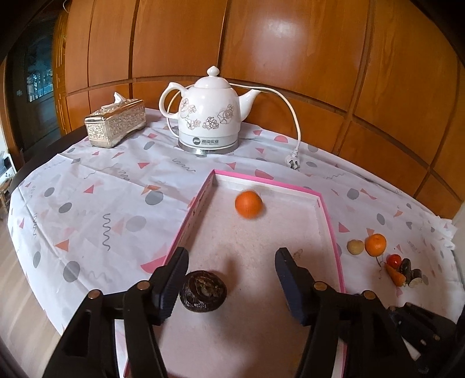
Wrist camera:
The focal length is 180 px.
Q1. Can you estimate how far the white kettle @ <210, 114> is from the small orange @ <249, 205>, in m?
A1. 0.214

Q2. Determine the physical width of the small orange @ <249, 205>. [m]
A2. 0.035

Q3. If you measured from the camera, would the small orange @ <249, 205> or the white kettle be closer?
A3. small orange

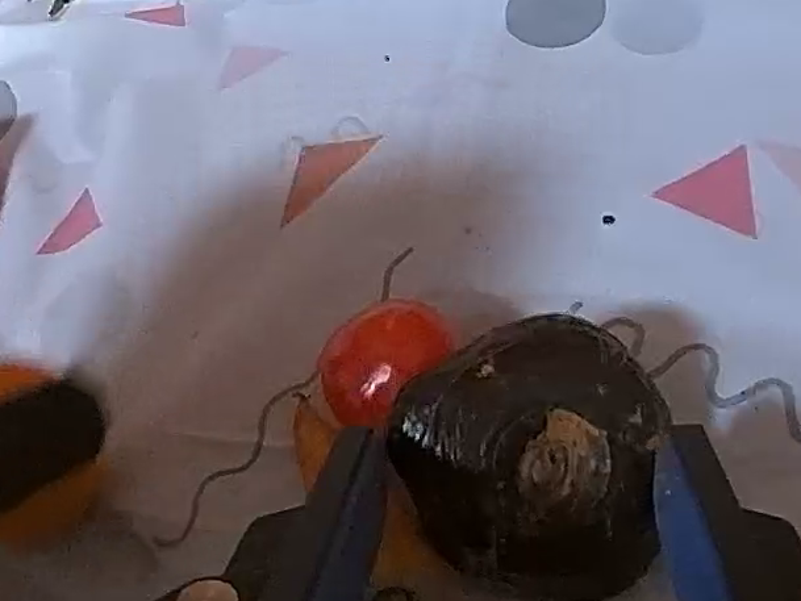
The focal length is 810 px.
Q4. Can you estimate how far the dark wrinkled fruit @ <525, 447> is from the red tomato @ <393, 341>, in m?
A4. 0.035

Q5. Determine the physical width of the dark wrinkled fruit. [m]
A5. 0.044

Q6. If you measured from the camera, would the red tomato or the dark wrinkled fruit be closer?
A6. dark wrinkled fruit

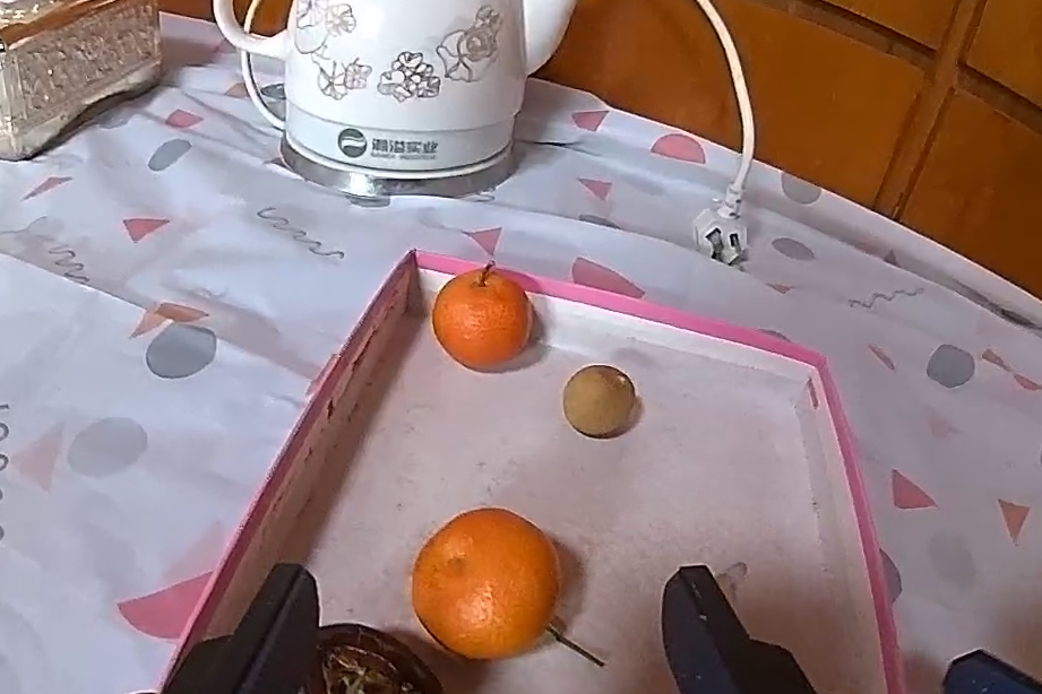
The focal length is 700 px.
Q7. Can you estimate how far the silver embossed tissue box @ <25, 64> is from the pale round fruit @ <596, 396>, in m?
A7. 0.423

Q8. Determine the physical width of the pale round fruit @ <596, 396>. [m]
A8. 0.028

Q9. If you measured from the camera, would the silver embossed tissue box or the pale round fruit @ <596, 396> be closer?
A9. pale round fruit

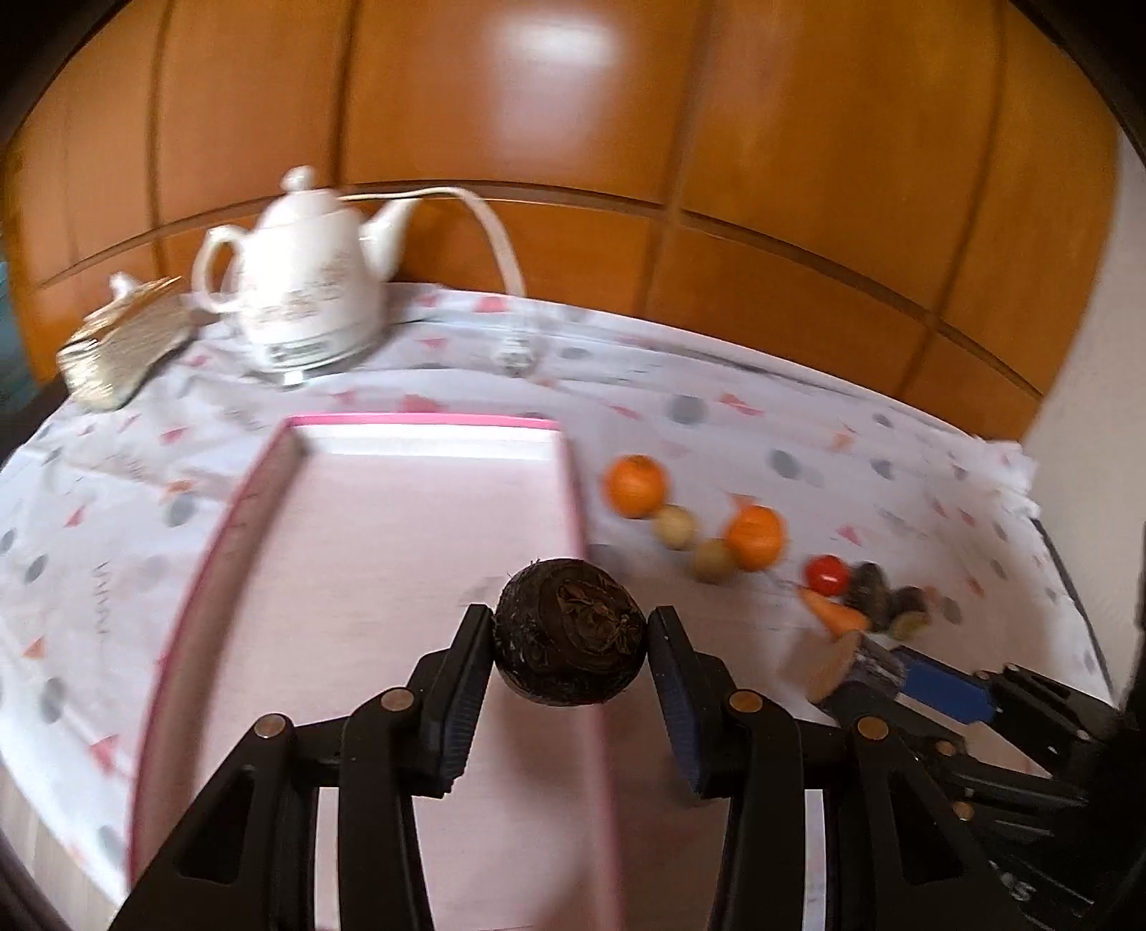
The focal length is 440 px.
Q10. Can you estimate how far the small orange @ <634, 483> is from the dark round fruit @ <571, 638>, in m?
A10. 0.159

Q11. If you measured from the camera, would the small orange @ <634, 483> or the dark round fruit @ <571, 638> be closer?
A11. dark round fruit

